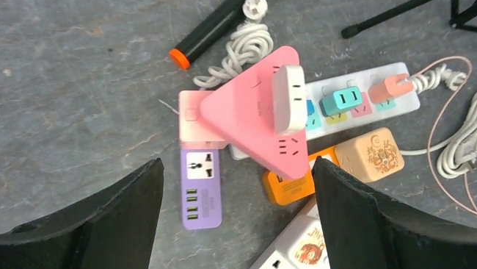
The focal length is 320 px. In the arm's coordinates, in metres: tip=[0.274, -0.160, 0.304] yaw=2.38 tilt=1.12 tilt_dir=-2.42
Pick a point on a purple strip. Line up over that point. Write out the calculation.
Purple strip: at (201, 188)
Going straight down, the gripper lands at: (206, 190)
Offset right in the picture ≈ -0.006 m
Offset up in the picture ≈ 0.002 m
Picture right, in the arm's axes = (cos(yaw), sin(yaw)) = (cos(2.38), sin(2.38)) = (-0.724, 0.690)
Picture up, in the arm's axes = (-sin(yaw), cos(yaw)) = (-0.690, -0.724)
Move = offset right × picture right + offset up × picture up = -0.006 × (-0.724, 0.690) + 0.002 × (-0.690, -0.724) = (0.003, -0.006) m
Target = tip + move = (0.274, -0.160) + (0.003, -0.006) = (0.277, -0.166) m
Distance to move = √(0.003² + (-0.006)²) = 0.007 m
Lined up already (within 0.02 m)? 0.007 < 0.02, so yes
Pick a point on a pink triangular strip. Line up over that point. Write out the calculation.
Pink triangular strip: at (251, 115)
Going straight down, the gripper lands at: (206, 190)
Offset right in the picture ≈ 0.041 m
Offset up in the picture ≈ 0.075 m
Picture right, in the arm's axes = (cos(yaw), sin(yaw)) = (cos(2.38), sin(2.38)) = (-0.724, 0.690)
Picture up, in the arm's axes = (-sin(yaw), cos(yaw)) = (-0.690, -0.724)
Move = offset right × picture right + offset up × picture up = 0.041 × (-0.724, 0.690) + 0.075 × (-0.690, -0.724) = (-0.081, -0.026) m
Target = tip + move = (0.274, -0.160) + (-0.081, -0.026) = (0.193, -0.186) m
Distance to move = √((-0.081)² + (-0.026)²) = 0.085 m
Lined up already (within 0.02 m)? 0.085 ≥ 0.02, so no
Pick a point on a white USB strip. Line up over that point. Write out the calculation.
White USB strip: at (290, 262)
Going straight down, the gripper lands at: (206, 190)
Offset right in the picture ≈ 0.096 m
Offset up in the picture ≈ -0.083 m
Picture right, in the arm's axes = (cos(yaw), sin(yaw)) = (cos(2.38), sin(2.38)) = (-0.724, 0.690)
Picture up, in the arm's axes = (-sin(yaw), cos(yaw)) = (-0.690, -0.724)
Move = offset right × picture right + offset up × picture up = 0.096 × (-0.724, 0.690) + (-0.083) × (-0.690, -0.724) = (-0.012, 0.126) m
Target = tip + move = (0.274, -0.160) + (-0.012, 0.126) = (0.262, -0.034) m
Distance to move = √((-0.012)² + 0.126²) = 0.127 m
Lined up already (within 0.02 m)? 0.127 ≥ 0.02, so no
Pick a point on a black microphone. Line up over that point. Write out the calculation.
Black microphone: at (232, 5)
Going straight down, the gripper lands at: (206, 190)
Offset right in the picture ≈ 0.029 m
Offset up in the picture ≈ 0.257 m
Picture right, in the arm's axes = (cos(yaw), sin(yaw)) = (cos(2.38), sin(2.38)) = (-0.724, 0.690)
Picture up, in the arm's axes = (-sin(yaw), cos(yaw)) = (-0.690, -0.724)
Move = offset right × picture right + offset up × picture up = 0.029 × (-0.724, 0.690) + 0.257 × (-0.690, -0.724) = (-0.198, -0.166) m
Target = tip + move = (0.274, -0.160) + (-0.198, -0.166) = (0.076, -0.326) m
Distance to move = √((-0.198)² + (-0.166)²) = 0.258 m
Lined up already (within 0.02 m)? 0.258 ≥ 0.02, so no
